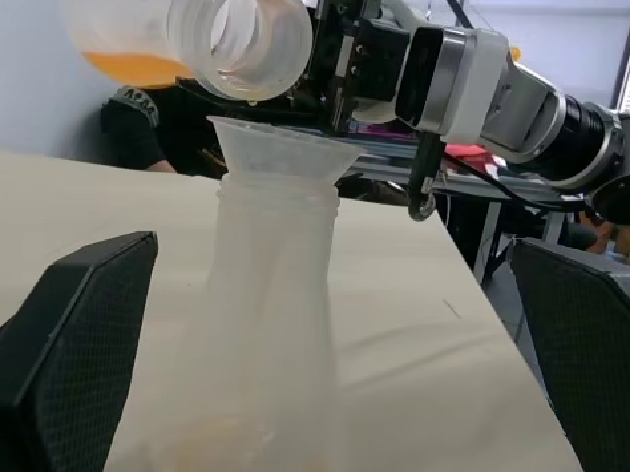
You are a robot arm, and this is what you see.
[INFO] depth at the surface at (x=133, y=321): 3 inches.
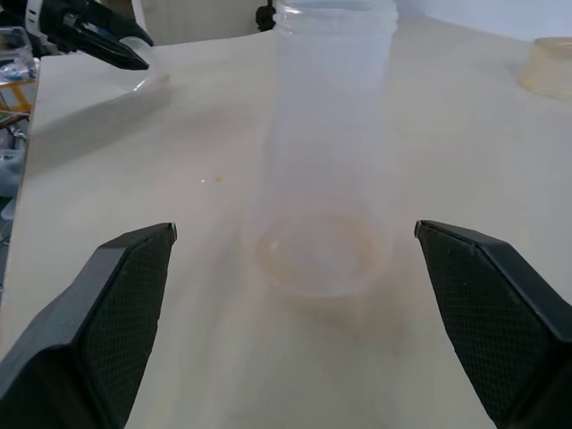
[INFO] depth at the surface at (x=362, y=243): 9 inches.
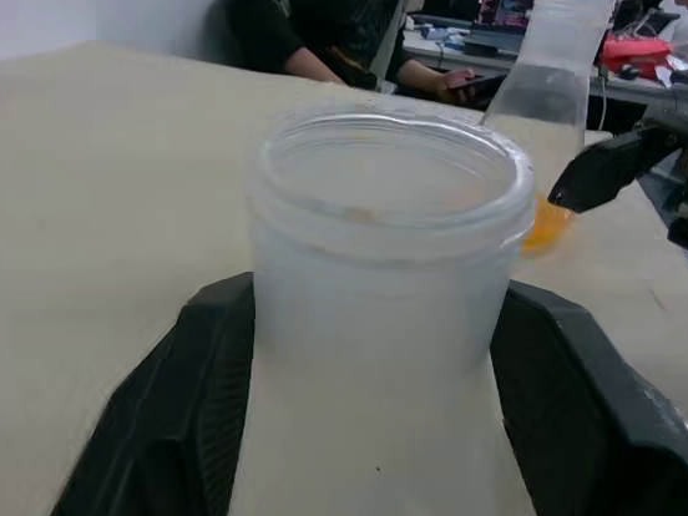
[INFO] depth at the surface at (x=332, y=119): 4 inches.
